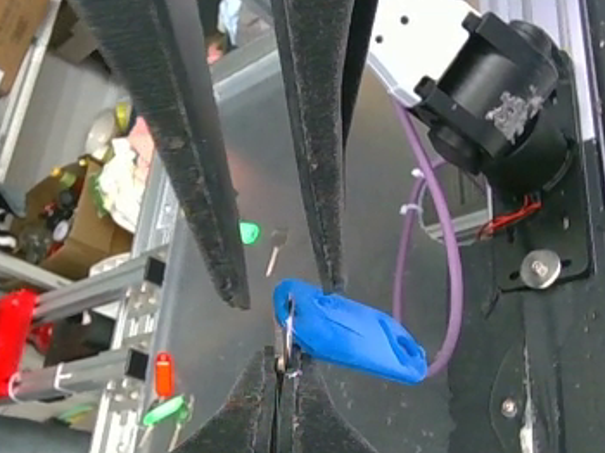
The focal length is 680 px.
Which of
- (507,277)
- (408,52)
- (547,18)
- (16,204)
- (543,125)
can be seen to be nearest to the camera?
(408,52)

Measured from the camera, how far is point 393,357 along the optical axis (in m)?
0.150

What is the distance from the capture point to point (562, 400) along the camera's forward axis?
436mm

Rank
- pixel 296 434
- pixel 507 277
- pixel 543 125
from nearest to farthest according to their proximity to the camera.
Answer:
1. pixel 296 434
2. pixel 543 125
3. pixel 507 277

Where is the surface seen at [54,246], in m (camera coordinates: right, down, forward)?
(-0.761, 0.064, 2.094)

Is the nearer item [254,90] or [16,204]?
[254,90]

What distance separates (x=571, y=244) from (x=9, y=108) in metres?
1.990

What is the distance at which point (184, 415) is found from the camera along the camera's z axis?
0.678m

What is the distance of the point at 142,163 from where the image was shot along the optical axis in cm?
201.9

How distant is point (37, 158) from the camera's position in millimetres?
2520

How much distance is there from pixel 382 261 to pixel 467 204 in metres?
0.087

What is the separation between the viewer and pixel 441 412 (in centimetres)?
48.8

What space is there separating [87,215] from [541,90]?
1.841 metres

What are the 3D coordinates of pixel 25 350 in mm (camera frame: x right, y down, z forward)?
(-385, 172, 935)

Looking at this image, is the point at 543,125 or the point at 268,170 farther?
the point at 268,170

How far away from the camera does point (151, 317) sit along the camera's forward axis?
0.789 m

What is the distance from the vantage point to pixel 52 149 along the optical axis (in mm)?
2581

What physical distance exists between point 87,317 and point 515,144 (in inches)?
25.34

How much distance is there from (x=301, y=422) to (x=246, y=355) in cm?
57.1

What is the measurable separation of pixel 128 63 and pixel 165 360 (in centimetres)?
65.0

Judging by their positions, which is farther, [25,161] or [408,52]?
[25,161]

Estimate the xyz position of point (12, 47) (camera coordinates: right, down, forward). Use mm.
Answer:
(-908, -558, 2176)

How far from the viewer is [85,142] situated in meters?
2.687
